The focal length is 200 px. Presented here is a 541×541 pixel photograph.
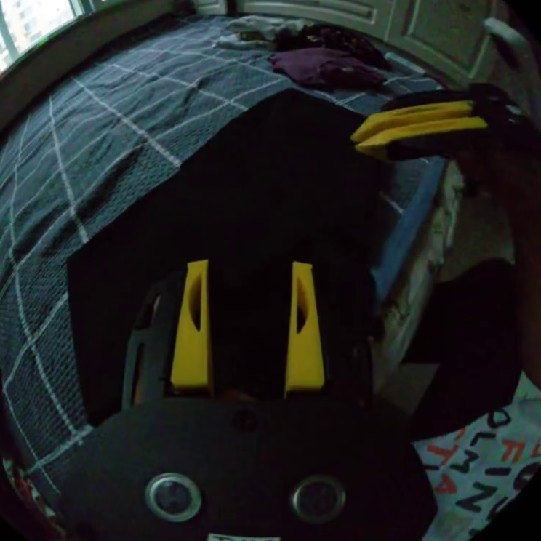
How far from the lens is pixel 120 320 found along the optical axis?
0.736ft

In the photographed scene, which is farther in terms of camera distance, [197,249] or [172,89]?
[172,89]

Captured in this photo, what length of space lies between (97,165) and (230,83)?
1.356 feet

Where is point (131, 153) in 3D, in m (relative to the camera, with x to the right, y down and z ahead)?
(-0.287, -0.247, 0.324)

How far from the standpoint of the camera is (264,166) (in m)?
0.316

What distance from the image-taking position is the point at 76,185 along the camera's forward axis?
0.295m

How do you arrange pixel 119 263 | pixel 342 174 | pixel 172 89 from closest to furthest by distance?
pixel 119 263
pixel 342 174
pixel 172 89

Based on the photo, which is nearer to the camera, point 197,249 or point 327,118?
point 197,249

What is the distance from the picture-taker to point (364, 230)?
293 millimetres

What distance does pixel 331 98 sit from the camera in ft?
1.341

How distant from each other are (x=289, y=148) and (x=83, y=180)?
445 millimetres

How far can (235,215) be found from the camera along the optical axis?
0.280 meters

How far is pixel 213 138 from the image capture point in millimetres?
337

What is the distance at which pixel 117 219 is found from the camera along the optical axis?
0.901 ft

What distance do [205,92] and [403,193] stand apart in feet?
1.768

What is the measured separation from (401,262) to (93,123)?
0.849 m

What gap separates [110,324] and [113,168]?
1.049 ft

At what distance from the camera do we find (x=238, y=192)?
29.6cm

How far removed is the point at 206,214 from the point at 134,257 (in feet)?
0.411

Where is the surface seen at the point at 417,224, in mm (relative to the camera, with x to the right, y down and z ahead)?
(260, -78, 305)

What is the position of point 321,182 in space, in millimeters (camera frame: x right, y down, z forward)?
(85, -140, 310)

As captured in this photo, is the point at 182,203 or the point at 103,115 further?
the point at 103,115

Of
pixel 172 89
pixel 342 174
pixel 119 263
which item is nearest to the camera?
pixel 119 263
